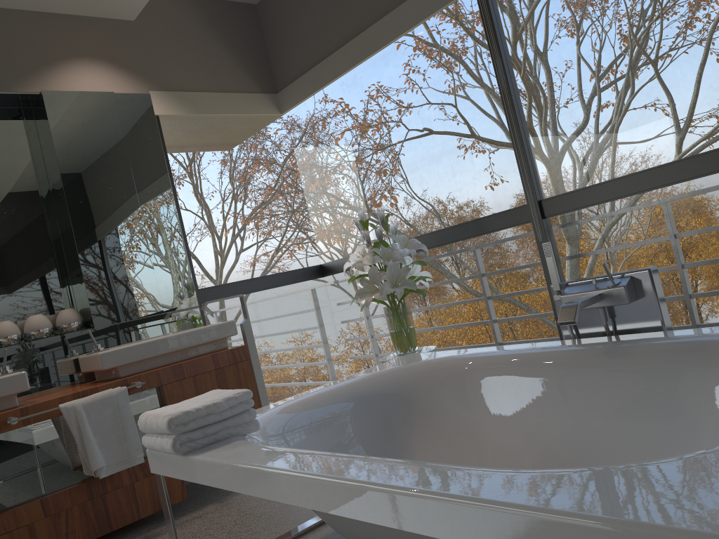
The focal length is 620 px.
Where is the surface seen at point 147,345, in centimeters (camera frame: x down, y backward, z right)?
(41, -312, -106)

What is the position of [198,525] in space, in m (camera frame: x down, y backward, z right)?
(1.18, -2.80, -0.72)

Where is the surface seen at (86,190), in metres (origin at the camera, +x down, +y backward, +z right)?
(-0.40, -3.45, -1.51)

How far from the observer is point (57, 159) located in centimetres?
338

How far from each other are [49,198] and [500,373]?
8.86 feet

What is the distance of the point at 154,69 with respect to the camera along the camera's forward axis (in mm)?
3865

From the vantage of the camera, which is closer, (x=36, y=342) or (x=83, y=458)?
(x=83, y=458)

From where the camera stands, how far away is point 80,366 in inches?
127

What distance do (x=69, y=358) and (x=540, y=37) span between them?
13.0 ft

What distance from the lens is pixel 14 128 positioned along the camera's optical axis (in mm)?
3490

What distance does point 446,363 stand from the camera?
102 inches

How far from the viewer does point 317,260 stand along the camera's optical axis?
23.5 ft

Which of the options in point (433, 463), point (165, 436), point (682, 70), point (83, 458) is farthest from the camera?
point (682, 70)

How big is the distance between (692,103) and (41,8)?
13085 millimetres

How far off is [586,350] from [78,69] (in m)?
3.12

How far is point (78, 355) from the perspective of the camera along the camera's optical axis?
329 centimetres

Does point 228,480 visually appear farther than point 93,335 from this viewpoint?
No

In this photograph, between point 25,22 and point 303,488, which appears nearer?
point 303,488

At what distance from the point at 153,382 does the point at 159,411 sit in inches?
41.3

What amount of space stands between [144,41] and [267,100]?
0.88m

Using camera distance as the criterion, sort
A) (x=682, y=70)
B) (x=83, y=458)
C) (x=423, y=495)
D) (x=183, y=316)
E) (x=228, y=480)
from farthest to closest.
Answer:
(x=682, y=70) → (x=183, y=316) → (x=83, y=458) → (x=228, y=480) → (x=423, y=495)

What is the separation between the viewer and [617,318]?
2.25 meters

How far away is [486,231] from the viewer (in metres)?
3.29
